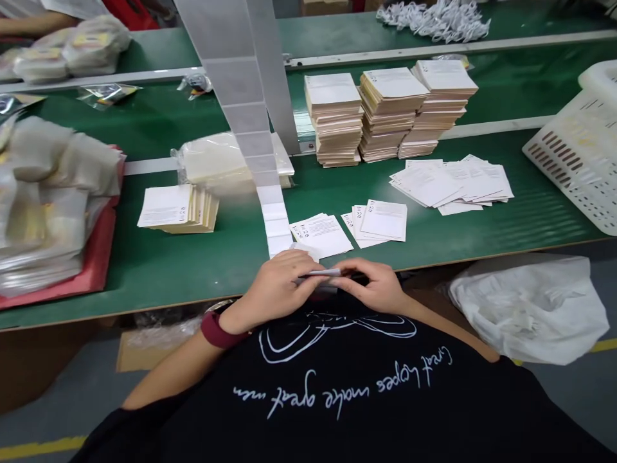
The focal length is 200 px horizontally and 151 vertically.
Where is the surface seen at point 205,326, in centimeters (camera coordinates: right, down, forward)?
(-11.6, 14.3, 24.0)

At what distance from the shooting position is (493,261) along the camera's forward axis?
61.2 centimetres

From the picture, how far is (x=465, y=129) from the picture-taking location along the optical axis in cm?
43.5

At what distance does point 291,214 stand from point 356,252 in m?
0.15

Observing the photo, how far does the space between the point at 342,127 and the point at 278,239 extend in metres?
0.26

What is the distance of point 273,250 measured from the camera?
34.1cm

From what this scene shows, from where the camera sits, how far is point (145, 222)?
332 mm

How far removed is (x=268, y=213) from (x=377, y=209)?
0.658 feet

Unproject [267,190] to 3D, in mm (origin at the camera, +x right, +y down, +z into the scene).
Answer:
(-72, -95, 364)

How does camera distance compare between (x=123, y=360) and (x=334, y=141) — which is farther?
(x=123, y=360)

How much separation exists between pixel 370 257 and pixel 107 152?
542 millimetres

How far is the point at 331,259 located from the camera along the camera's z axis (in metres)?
0.34

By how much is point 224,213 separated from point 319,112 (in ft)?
0.96

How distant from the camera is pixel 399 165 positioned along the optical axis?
1.348 feet

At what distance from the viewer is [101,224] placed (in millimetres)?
383

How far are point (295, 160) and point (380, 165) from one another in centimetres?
18.3

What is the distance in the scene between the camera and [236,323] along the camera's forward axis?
226mm

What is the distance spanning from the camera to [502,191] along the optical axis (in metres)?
0.34

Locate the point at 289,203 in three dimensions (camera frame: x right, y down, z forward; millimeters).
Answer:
(-34, -70, 385)
